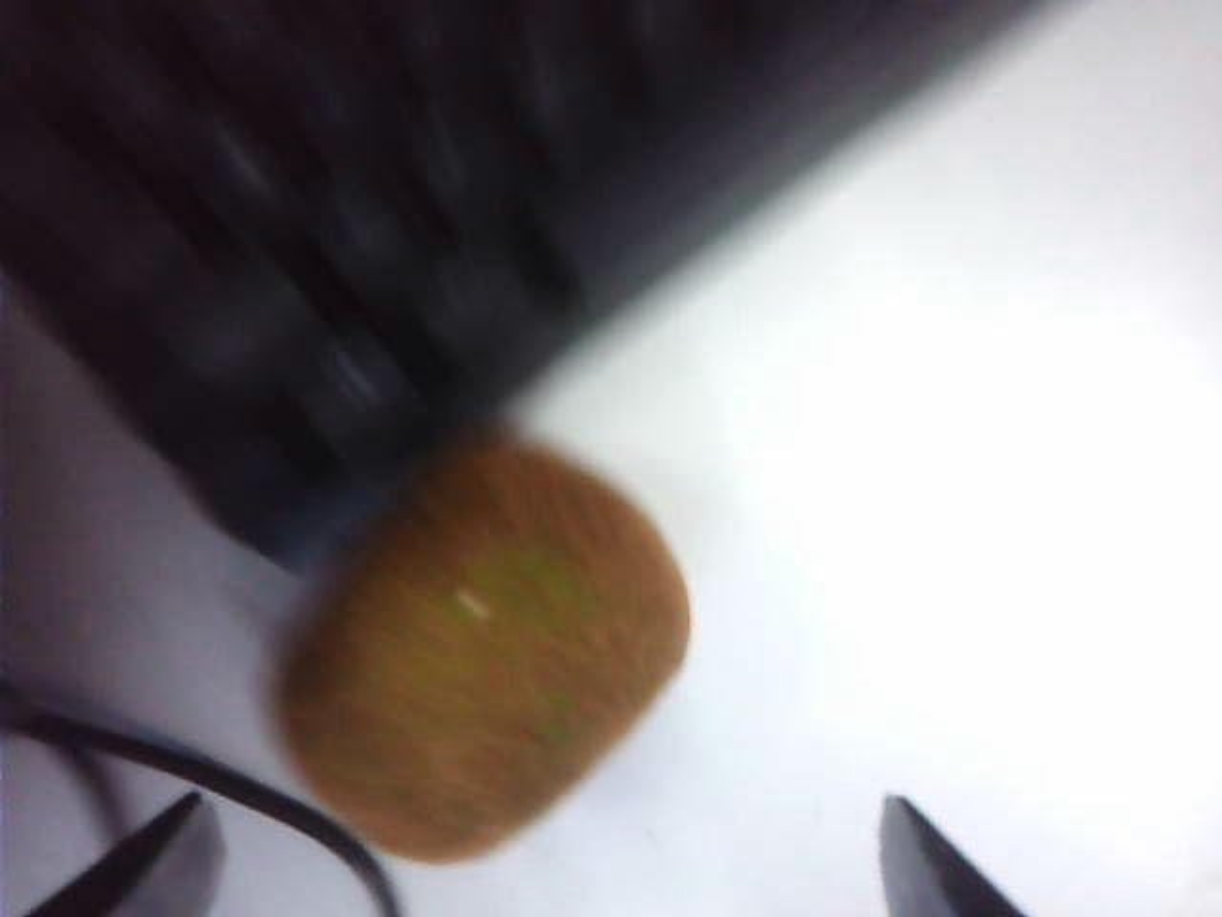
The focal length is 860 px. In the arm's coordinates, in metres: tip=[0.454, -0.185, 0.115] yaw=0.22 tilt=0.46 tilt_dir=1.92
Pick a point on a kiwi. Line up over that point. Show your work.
Kiwi: at (487, 640)
Going straight down, the gripper lands at: (579, 704)
Offset right in the image ≈ -0.013 m
Offset up in the image ≈ 0.010 m
Image right, in the arm's axes = (cos(yaw), sin(yaw)) = (cos(0.22), sin(0.22)) = (0.976, 0.218)
Image up, in the arm's axes = (-sin(yaw), cos(yaw)) = (-0.218, 0.976)
Move = offset right × image right + offset up × image up = -0.013 × (0.976, 0.218) + 0.010 × (-0.218, 0.976) = (-0.015, 0.007) m
New position = tip + move = (0.454, -0.185) + (-0.015, 0.007) = (0.439, -0.178) m
Length of the move = √((-0.015)² + 0.007²) = 0.017 m
Lined up before moving (within 0.02 m)? 0.017 < 0.02, so yes
